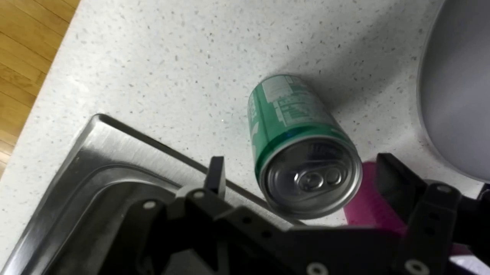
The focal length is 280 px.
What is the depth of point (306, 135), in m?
0.14
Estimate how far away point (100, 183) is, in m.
0.27
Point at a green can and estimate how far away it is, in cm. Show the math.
Location: (308, 164)
Edge pixels: (254, 168), (338, 125)
Apparent span = √((338 − 254)² + (168 − 125)²) = 94 px
Actual span ≈ 5.0 cm
Depth = focal length × actual span ÷ apparent span = 280 × 5.0 ÷ 94 = 14.9 cm
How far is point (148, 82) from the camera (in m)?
0.22
